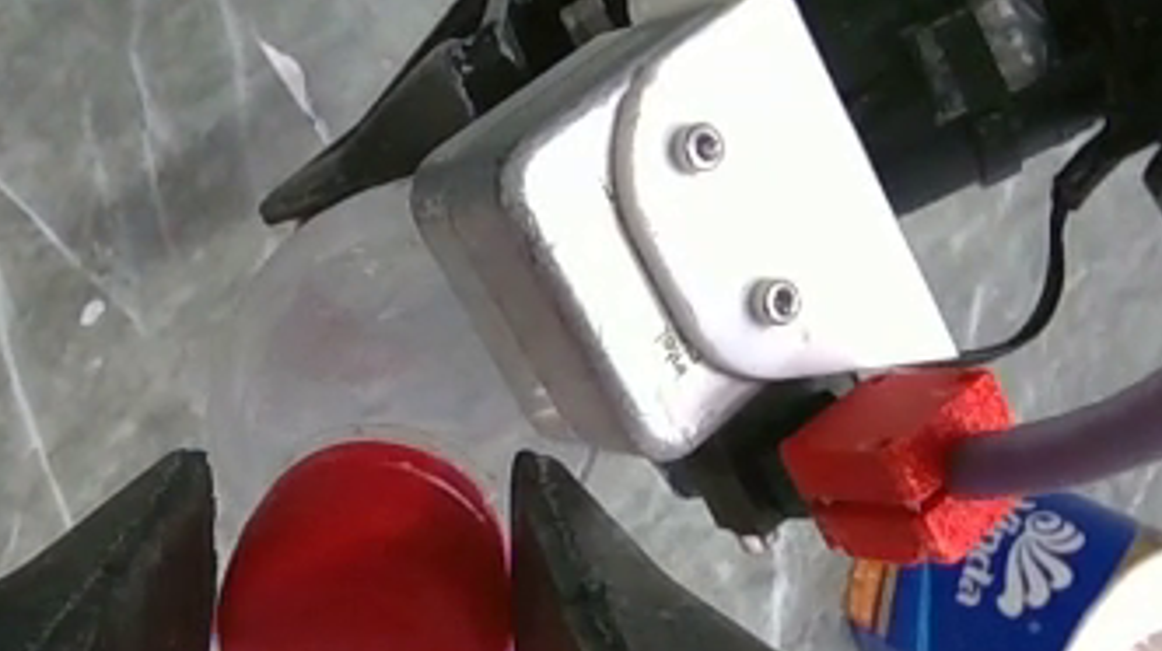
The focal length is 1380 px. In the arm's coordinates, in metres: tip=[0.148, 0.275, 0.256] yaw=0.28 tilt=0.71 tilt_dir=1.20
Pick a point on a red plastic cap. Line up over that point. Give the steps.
Red plastic cap: pixel (365, 589)
Where the gripper would land: (355, 488)
Gap right in the picture ≈ -0.003 m
Gap up in the picture ≈ -0.007 m
Picture right, in the arm's axes = (cos(yaw), sin(yaw)) = (cos(0.28), sin(0.28)) = (0.961, 0.276)
Picture up, in the arm's axes = (-sin(yaw), cos(yaw)) = (-0.276, 0.961)
Move = gap right × picture right + gap up × picture up = -0.003 × (0.961, 0.276) + (-0.007) × (-0.276, 0.961) = (-0.001, -0.008) m
Goal = tip + move = (0.148, 0.275) + (-0.001, -0.008) = (0.147, 0.267) m
Distance to move = √((-0.001)² + (-0.008)²) = 0.008 m
Lined up already (within 0.02 m)? 0.008 < 0.02, so yes
